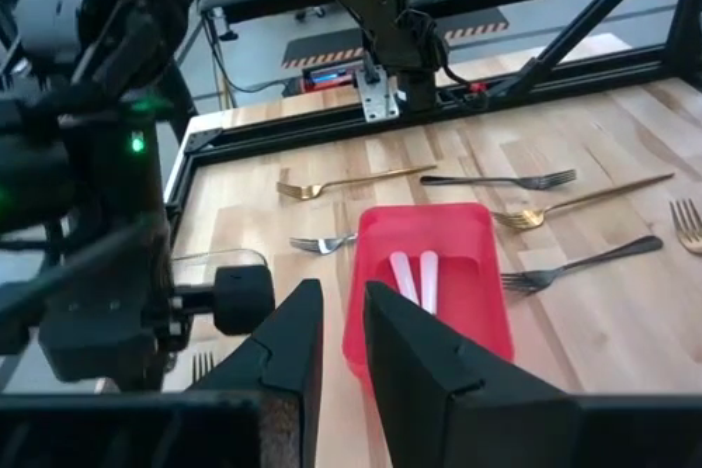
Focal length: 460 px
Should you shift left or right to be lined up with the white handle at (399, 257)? Right.
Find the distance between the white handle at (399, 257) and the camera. 49.0 cm.
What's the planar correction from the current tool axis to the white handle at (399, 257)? 9.4 cm to the right, 15.1 cm down.
